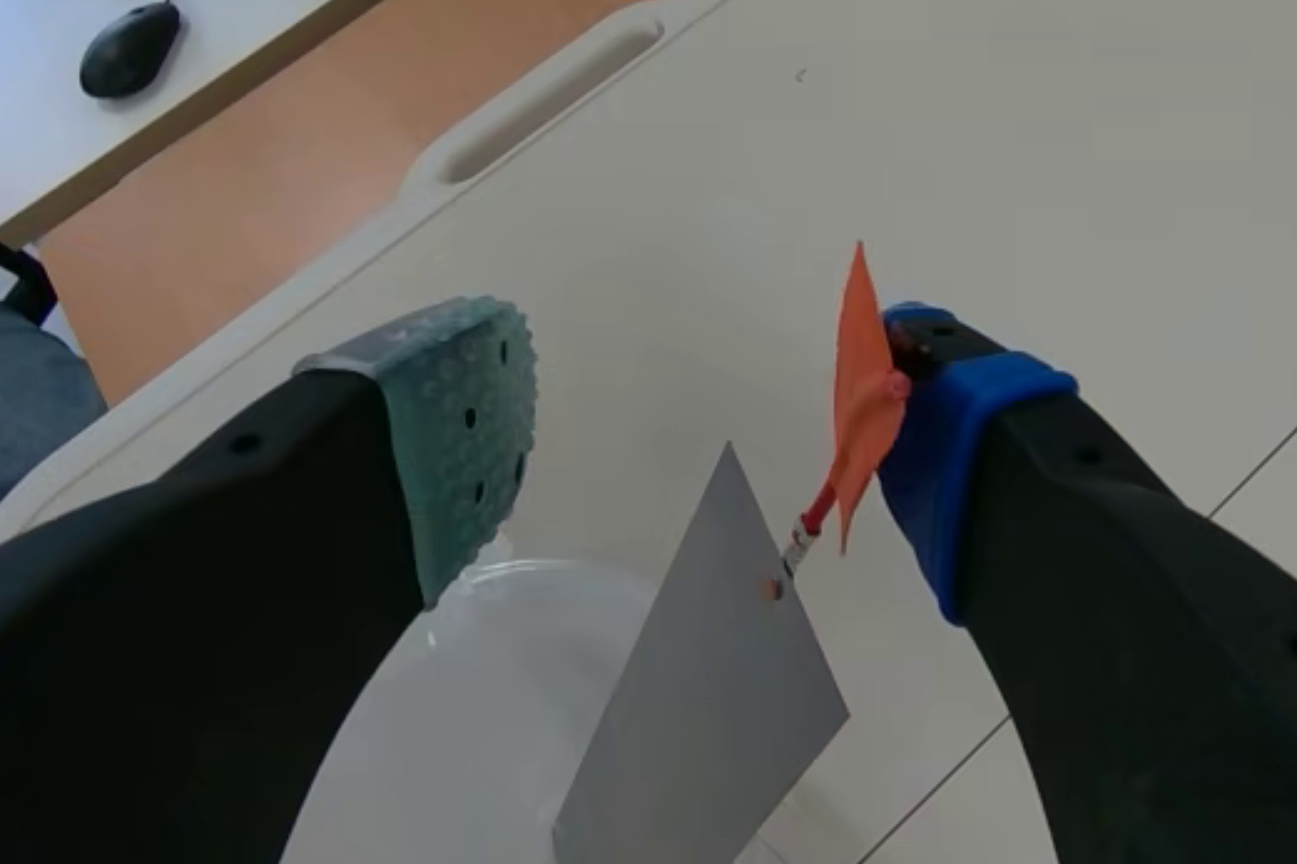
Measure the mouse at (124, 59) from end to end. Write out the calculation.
Real span ≈ 10.0 cm
Endpoints: (90, 94), (176, 7)
Span in pixels = √((176 − 90)² + (94 − 7)²) = 122 px
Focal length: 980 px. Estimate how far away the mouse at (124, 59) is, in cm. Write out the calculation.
Distance from the camera = focal length × real span ÷ span in pixels = 980 × 10.0 ÷ 122 = 80.3 cm
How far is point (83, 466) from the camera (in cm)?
32.3
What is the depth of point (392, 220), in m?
0.351
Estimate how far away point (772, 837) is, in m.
0.230
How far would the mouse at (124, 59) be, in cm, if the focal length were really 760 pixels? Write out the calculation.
Distance from the camera = focal length × real span ÷ span in pixels = 760 × 10.0 ÷ 122 = 62.3 cm
